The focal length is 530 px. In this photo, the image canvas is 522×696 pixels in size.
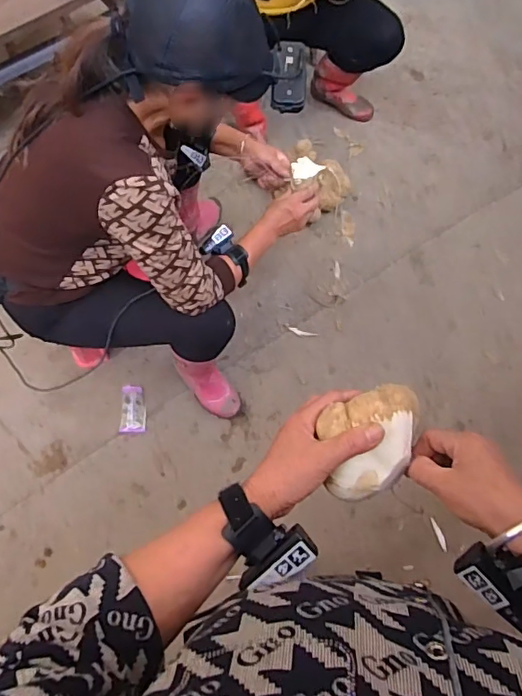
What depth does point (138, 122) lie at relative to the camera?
782 millimetres

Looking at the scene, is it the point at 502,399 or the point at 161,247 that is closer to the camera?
the point at 161,247

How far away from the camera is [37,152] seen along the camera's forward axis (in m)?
0.84

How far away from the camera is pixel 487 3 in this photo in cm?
196.2

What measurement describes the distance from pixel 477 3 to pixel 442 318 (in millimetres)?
1309

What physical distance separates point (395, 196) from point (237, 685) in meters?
1.55

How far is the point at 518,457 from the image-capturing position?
137.0cm

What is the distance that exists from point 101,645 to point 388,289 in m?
1.32

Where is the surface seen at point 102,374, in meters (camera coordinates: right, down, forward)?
(-0.425, 0.071, 1.415)

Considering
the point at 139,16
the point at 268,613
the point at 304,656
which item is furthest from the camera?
the point at 139,16

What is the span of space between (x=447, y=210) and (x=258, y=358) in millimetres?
761

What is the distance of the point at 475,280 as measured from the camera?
60.51 inches

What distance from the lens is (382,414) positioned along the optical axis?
0.44 meters

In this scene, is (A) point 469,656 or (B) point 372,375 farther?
(B) point 372,375

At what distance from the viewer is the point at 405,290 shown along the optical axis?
1539mm

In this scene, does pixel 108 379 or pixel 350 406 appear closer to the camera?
pixel 350 406

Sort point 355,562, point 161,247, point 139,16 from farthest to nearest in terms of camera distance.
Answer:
point 355,562, point 161,247, point 139,16

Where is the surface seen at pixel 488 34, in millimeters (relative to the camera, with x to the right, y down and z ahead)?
(858, -1182, 1990)

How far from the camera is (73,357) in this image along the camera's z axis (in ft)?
4.67

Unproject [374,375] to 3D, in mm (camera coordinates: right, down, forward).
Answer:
(311, 75, 1450)

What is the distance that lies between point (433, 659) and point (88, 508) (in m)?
1.15

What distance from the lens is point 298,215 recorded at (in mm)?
1028

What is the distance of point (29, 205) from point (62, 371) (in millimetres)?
620
